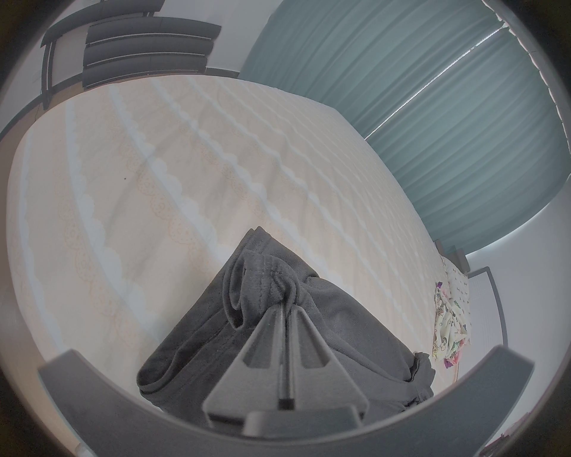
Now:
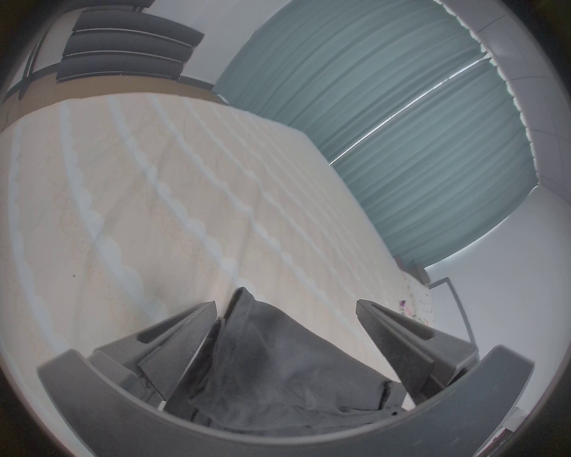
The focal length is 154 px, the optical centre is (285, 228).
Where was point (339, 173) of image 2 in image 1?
[375, 148]
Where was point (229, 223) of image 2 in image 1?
[258, 163]
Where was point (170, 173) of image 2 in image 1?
[208, 127]
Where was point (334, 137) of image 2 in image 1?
[367, 111]
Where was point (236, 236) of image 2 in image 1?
[264, 173]
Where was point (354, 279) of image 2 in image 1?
[386, 240]
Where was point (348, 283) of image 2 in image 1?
[379, 241]
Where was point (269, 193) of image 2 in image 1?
[296, 148]
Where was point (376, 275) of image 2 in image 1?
[412, 246]
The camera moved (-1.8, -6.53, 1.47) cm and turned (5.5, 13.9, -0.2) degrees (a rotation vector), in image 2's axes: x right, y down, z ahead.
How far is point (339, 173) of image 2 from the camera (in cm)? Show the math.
Same point in image 1: (375, 148)
Lens distortion: too large to triangulate
Depth by eye ≈ 145.2 cm
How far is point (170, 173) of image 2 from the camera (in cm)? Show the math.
Same point in image 1: (208, 127)
Lens distortion: too large to triangulate
Depth by eye ≈ 15.1 cm
